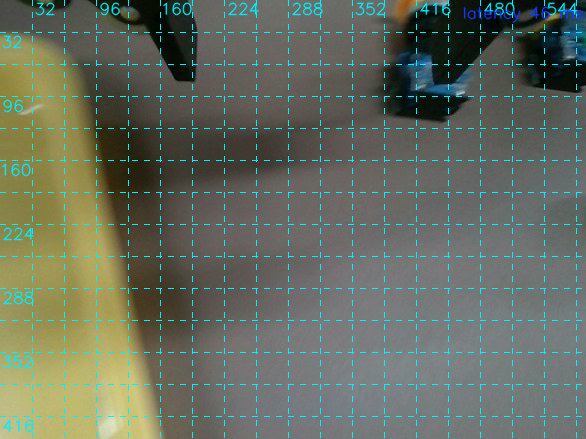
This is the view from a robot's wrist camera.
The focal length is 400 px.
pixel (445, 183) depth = 0.236 meters
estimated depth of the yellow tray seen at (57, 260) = 0.194 meters
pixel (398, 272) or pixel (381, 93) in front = pixel (398, 272)
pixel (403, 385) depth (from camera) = 0.200 meters
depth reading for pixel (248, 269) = 0.207 meters
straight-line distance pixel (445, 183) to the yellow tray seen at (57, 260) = 0.213 meters
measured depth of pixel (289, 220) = 0.217 meters
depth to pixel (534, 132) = 0.255 meters
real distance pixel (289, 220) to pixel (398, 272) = 0.065 meters
